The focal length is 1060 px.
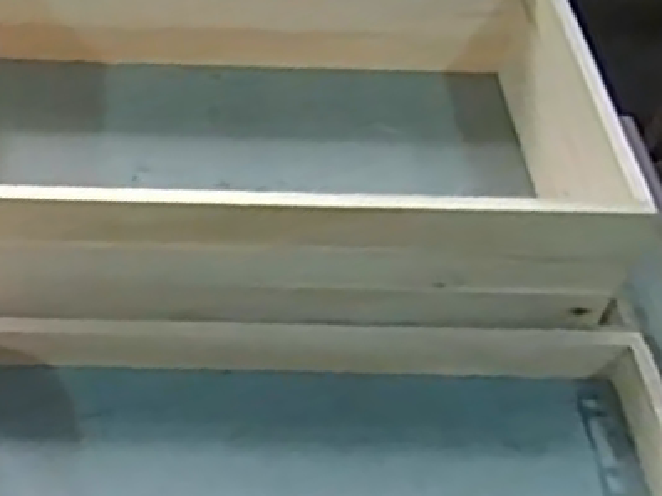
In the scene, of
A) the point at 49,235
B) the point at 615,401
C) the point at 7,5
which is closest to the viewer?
the point at 49,235

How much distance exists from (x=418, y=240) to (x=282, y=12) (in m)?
0.26

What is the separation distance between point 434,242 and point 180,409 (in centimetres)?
16.5

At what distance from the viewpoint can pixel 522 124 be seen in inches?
30.03

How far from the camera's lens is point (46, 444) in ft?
1.78

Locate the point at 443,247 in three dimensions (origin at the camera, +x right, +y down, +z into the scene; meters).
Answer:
(0.060, -0.001, 0.597)

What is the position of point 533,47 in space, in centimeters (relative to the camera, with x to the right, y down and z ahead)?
(13.4, -13.5, 73.5)

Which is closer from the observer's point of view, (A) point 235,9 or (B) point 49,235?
(B) point 49,235

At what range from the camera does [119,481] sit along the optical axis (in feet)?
1.75

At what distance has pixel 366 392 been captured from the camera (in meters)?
0.59

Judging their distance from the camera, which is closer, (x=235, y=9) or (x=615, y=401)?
(x=615, y=401)

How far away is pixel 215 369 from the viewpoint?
1.904ft

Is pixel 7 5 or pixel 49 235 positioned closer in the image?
pixel 49 235

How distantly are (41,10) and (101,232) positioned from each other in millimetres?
225

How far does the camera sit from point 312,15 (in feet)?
2.53

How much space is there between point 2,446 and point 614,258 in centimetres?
35.1

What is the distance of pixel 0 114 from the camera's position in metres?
0.70

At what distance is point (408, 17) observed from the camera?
2.575 ft

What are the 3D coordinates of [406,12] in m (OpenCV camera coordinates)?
(0.053, -0.172, 0.783)

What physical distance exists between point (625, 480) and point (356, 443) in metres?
0.14

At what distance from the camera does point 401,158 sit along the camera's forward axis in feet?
2.40

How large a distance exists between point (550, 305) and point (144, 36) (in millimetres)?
333

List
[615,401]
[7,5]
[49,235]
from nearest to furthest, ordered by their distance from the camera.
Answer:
[49,235] < [615,401] < [7,5]
